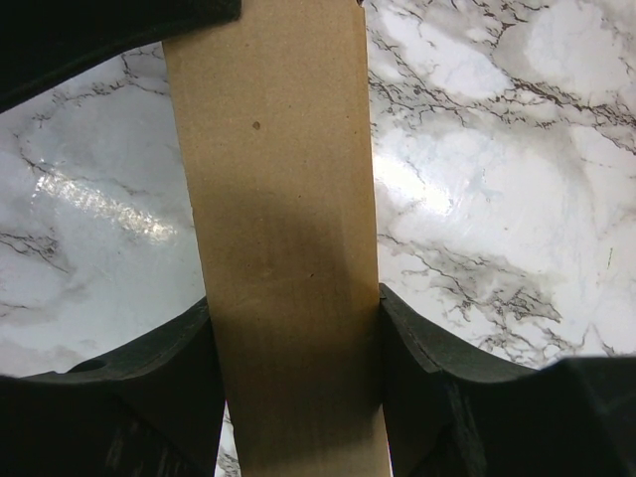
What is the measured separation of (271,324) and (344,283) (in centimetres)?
2.3

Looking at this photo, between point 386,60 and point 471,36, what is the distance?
0.046 metres

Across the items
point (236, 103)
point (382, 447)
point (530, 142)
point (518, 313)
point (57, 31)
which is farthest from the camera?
point (518, 313)

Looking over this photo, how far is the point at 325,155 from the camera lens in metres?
0.101

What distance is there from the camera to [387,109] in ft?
0.643

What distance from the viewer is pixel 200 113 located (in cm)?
9.6

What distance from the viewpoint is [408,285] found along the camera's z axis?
221 millimetres

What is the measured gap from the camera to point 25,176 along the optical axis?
0.582ft

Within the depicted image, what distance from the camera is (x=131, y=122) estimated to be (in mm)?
179

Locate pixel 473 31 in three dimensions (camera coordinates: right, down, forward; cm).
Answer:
(7.7, -10.5, 19.4)

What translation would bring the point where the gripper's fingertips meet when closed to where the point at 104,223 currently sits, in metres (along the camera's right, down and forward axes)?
(-0.099, -0.028, 0.039)

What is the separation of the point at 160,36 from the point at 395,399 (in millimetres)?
106

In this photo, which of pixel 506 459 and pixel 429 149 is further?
pixel 429 149

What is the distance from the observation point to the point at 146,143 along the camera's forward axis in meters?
0.182

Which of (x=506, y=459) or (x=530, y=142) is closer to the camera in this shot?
(x=506, y=459)

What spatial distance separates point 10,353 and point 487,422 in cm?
23.2

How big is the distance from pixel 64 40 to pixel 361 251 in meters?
0.082

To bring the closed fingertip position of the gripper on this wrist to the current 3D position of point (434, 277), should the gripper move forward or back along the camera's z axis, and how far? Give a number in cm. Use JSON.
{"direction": "forward", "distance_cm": 7.3}

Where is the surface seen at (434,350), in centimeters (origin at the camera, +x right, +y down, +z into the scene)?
(2.4, 2.4, 8.3)

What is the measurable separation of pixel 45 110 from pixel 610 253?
1.036 feet

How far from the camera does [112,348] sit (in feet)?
0.664

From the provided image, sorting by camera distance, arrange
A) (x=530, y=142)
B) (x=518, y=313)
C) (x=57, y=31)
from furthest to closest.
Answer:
(x=518, y=313), (x=530, y=142), (x=57, y=31)

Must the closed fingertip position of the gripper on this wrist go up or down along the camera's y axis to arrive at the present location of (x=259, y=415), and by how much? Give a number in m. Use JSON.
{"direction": "down", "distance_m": 0.033}

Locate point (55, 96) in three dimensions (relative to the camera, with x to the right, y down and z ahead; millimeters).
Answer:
(-118, -64, 172)

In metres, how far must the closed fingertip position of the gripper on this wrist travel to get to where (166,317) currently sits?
0.095

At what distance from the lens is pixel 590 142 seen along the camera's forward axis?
0.715 ft

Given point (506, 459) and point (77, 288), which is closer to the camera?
point (506, 459)
